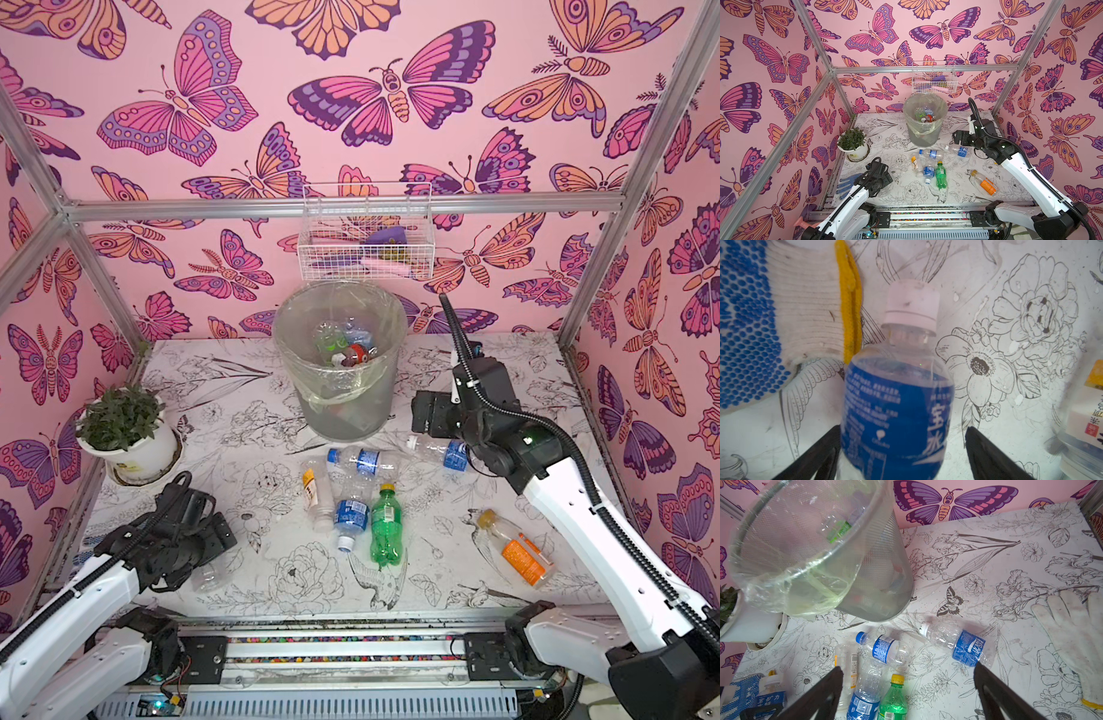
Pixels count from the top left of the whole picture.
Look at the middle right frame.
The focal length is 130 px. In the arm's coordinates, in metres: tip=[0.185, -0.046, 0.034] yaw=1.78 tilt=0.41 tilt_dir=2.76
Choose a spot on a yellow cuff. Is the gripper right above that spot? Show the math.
Yellow cuff: pixel (850, 304)
Going straight down, the gripper lands at: (898, 413)
Offset right in the picture: about -0.034 m
Offset up in the picture: about 0.084 m
Picture right, in the arm's axes = (cos(yaw), sin(yaw)) = (cos(1.78), sin(1.78)) = (-0.208, 0.978)
Picture up, in the arm's axes = (-sin(yaw), cos(yaw)) = (-0.978, -0.208)
Move = offset right * picture right + offset up * picture up = -0.034 * (-0.208, 0.978) + 0.084 * (-0.978, -0.208) = (-0.075, -0.051) m
New position = tip + move = (0.185, -0.046) + (-0.075, -0.051) = (0.110, -0.097) m
Distance to move = sqrt((-0.075)^2 + (-0.051)^2) = 0.091 m
Lined up (within 0.02 m)? 0.091 >= 0.02, so no
